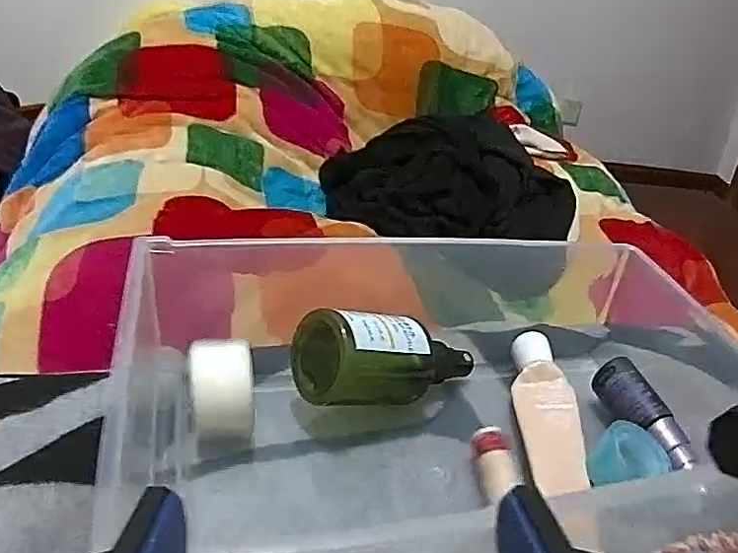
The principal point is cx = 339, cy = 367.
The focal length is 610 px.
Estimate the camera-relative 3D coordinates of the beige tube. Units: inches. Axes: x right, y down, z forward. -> 3.8, 1.5, 10.5
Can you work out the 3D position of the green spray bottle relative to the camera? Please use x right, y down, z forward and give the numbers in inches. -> 0.5, 0.3, 9.8
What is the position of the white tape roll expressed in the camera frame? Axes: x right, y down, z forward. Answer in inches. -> -1.9, 0.7, 9.1
